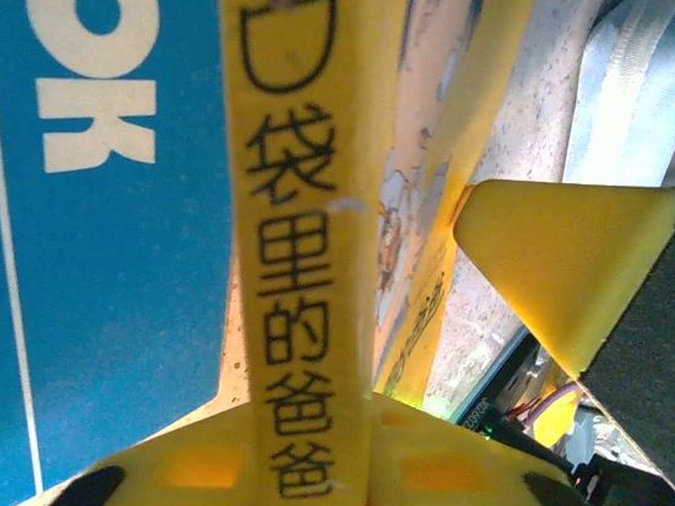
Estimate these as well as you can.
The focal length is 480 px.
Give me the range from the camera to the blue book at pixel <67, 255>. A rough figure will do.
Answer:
8cm
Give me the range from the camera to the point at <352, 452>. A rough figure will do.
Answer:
6cm
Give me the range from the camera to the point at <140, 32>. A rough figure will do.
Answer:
7cm
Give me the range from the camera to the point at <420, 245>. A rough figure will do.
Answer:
15cm
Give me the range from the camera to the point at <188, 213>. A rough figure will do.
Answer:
9cm
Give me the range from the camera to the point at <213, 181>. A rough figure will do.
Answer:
9cm
